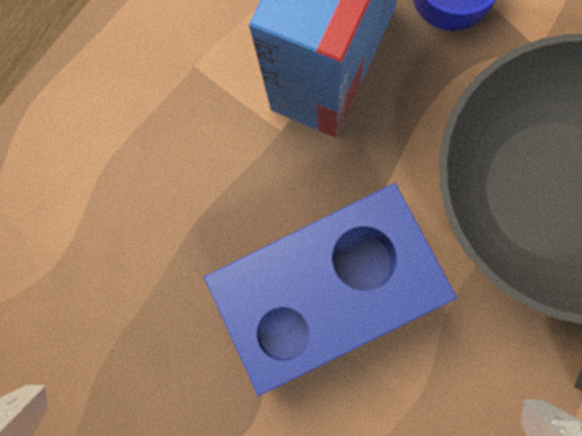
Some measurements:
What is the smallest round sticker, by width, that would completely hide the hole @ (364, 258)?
2.5 cm

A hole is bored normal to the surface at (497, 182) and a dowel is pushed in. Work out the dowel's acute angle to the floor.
89 degrees

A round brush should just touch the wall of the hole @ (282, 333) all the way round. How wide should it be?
2.0 cm

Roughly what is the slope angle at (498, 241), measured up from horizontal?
39 degrees

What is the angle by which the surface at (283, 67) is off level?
90 degrees

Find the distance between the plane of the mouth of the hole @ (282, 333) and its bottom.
1.3 cm

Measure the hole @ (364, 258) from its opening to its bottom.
2.5 cm

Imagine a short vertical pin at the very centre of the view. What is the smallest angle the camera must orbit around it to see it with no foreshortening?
81 degrees

